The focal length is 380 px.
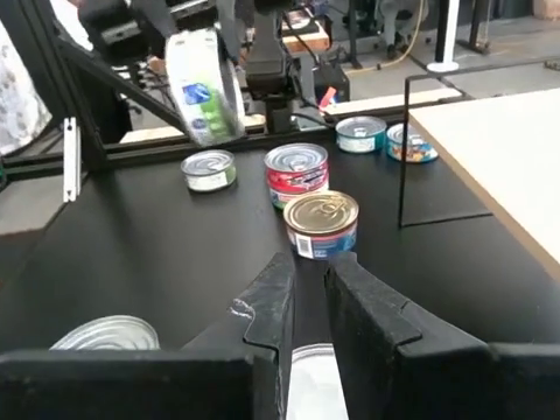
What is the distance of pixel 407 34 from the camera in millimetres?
3133

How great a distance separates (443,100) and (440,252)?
42.0 cm

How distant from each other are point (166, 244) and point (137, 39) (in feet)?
0.84

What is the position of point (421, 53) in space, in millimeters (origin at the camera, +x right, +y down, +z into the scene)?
(1196, -1323, 3239)

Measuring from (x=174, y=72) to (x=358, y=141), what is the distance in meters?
0.41

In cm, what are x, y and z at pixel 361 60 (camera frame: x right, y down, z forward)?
(68.0, -125.6, 323.5)

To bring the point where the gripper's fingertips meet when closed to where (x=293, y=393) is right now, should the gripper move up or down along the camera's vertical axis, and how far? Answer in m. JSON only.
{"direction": "down", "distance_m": 0.094}

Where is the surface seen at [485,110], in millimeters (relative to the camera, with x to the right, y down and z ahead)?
(198, -96, 367)

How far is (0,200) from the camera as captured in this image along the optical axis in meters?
2.46

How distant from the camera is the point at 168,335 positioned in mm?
378

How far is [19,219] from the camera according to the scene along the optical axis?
2194 mm

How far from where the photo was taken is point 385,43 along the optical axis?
3220 mm

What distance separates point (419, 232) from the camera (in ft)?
1.50

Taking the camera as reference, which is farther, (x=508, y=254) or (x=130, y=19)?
(x=508, y=254)

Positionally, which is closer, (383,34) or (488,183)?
(488,183)

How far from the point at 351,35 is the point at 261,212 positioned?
301.0cm

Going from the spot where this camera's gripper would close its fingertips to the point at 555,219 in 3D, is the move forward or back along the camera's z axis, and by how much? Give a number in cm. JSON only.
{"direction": "forward", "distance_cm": 11.7}

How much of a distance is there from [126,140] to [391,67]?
9.119ft

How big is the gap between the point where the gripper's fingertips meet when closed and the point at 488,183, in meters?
0.21

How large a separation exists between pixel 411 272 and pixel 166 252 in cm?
29.3

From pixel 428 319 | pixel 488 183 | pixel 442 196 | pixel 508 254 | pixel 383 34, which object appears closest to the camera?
pixel 428 319

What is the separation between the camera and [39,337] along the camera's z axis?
397 mm

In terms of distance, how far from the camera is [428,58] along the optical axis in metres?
3.13

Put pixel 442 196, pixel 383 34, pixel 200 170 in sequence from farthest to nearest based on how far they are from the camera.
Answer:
pixel 383 34 → pixel 200 170 → pixel 442 196

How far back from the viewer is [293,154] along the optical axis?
1.732ft

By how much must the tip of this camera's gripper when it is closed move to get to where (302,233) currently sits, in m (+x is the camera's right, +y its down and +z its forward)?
(0.013, 0.008, 0.315)

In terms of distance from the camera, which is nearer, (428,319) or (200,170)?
(428,319)
